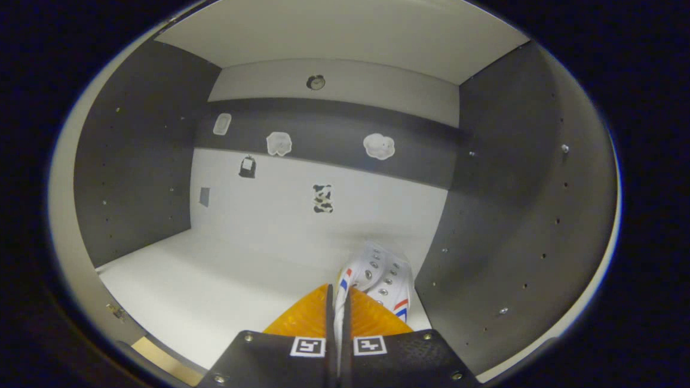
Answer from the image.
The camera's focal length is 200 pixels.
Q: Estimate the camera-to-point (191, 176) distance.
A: Maybe 28.5 cm.
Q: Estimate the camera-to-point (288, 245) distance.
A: Maybe 30.7 cm.
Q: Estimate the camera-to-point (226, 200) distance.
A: Maybe 29.4 cm.
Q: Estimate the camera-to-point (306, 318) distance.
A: Maybe 8.6 cm.
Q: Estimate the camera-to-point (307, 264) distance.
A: Maybe 31.0 cm.
